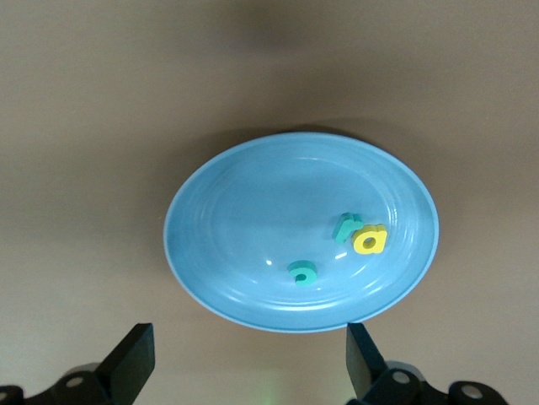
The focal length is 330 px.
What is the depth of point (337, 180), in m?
0.22
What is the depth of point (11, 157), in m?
0.22
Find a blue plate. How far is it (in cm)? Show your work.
Position in the image: (258, 211)
Edges: (164, 232), (438, 232)
Apparent size = 438 − 164 = 274 px
Actual size ≈ 18.8 cm
Depth = focal length × actual size ÷ apparent size = 330 × 18.8 ÷ 274 = 22.6 cm
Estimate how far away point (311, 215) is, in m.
0.24
